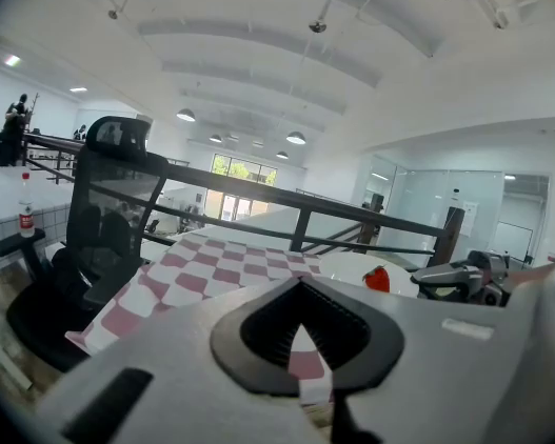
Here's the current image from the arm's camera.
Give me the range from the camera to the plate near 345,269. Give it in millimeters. 245
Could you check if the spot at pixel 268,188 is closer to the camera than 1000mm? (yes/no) Yes
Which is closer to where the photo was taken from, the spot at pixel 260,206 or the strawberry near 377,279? strawberry near 377,279
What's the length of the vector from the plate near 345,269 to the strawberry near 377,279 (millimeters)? 64
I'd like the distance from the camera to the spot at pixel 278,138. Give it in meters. 5.752
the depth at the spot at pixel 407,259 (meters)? 3.276
